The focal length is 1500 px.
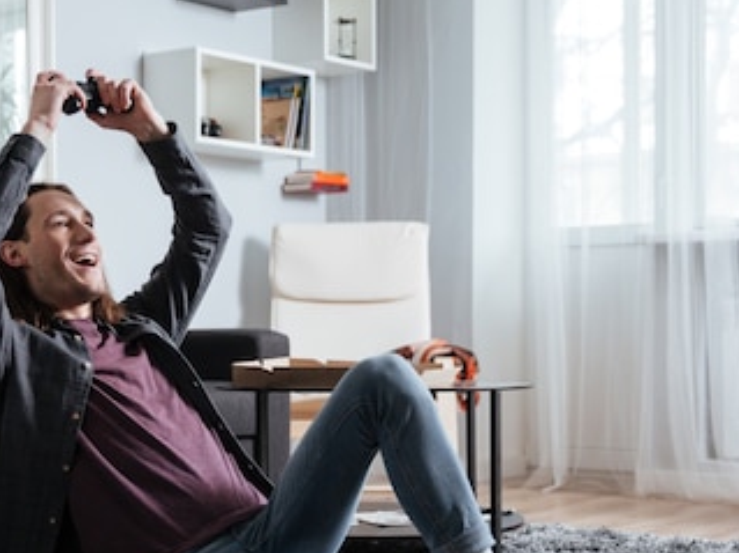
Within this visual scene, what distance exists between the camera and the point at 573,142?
5174 mm

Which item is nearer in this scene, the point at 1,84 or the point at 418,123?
the point at 1,84

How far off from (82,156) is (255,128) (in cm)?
62

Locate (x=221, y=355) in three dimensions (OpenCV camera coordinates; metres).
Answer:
(-0.38, 0.20, 3.83)

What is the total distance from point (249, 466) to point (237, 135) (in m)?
2.62

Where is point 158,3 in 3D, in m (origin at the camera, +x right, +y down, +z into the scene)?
(-0.67, -0.87, 4.84)

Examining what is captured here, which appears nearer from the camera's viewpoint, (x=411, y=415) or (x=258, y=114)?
(x=411, y=415)

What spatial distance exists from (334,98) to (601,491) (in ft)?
5.70

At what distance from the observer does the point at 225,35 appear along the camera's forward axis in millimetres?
5126

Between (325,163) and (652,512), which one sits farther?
(325,163)

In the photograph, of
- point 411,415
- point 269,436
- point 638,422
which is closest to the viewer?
point 411,415

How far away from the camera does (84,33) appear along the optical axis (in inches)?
179

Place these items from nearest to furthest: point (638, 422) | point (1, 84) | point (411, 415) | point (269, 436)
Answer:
point (411, 415) < point (269, 436) < point (1, 84) < point (638, 422)

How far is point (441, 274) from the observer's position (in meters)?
5.35

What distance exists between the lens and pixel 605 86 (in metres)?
5.11

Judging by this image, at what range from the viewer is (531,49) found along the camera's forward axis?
5.26 m

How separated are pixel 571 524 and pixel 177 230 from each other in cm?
186

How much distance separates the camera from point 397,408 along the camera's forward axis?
6.95 feet

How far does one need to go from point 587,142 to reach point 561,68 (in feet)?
0.92

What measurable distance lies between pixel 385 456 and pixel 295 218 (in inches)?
129

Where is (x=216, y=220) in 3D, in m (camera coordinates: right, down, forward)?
(-0.27, -0.10, 2.66)

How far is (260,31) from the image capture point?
17.3 ft

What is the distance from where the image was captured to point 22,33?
4277 millimetres
